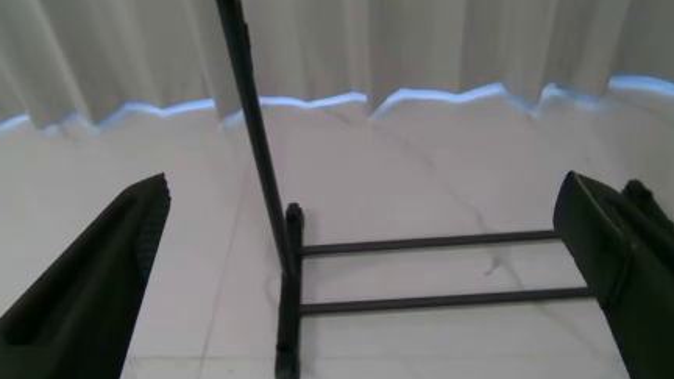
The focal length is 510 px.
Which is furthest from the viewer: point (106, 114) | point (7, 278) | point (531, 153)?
point (106, 114)

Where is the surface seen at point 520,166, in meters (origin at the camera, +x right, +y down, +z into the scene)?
(0.426, -0.054, 1.186)

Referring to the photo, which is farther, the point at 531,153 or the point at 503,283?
the point at 531,153

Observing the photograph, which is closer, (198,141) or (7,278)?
(7,278)

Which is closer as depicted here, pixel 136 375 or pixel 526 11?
pixel 136 375

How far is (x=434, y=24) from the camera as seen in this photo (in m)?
1.302

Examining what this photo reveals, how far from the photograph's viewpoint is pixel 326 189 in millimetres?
1168

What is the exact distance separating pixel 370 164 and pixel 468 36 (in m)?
0.423

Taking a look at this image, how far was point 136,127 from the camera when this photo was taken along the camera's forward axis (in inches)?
55.93

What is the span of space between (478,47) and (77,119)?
1.147 m

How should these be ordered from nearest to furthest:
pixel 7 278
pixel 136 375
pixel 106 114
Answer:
pixel 136 375 → pixel 7 278 → pixel 106 114

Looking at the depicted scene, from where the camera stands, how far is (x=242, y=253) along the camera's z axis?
1.038 m

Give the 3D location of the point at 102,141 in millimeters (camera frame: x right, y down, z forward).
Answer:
(-649, -134, 1379)

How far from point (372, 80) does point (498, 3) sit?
357mm

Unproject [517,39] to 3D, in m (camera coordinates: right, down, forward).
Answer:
(0.458, -0.380, 1.303)

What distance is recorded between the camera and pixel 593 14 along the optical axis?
1.238 metres

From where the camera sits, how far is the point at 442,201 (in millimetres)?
1111

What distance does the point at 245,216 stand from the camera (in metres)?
1.122

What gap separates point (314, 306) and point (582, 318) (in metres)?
0.464

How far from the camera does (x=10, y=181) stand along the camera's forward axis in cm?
127.3

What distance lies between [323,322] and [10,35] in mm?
1113

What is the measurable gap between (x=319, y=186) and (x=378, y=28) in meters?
0.429

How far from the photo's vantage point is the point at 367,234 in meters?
1.053
